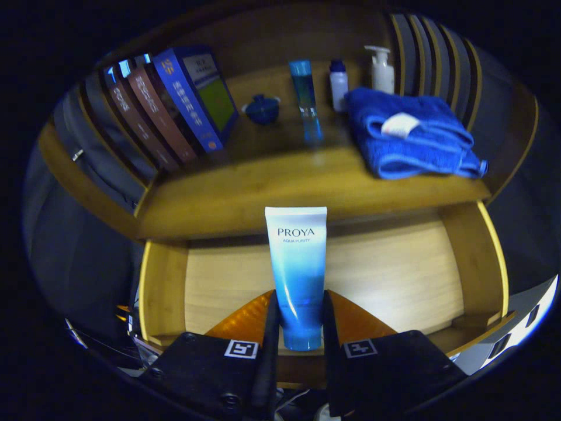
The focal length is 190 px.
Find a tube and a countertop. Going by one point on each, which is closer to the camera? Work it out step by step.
Tube: pixel (298, 266), depth ≈ 12.0 cm
Countertop: pixel (252, 186), depth ≈ 23.9 cm
Comparison: 12.0 < 23.9
Answer: tube
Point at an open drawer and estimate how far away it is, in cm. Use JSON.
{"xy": [169, 280], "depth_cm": 25.0}
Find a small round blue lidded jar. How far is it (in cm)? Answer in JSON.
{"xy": [262, 109], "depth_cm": 27.5}
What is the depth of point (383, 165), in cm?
20.3
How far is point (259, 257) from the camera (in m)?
0.31
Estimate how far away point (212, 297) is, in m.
0.28
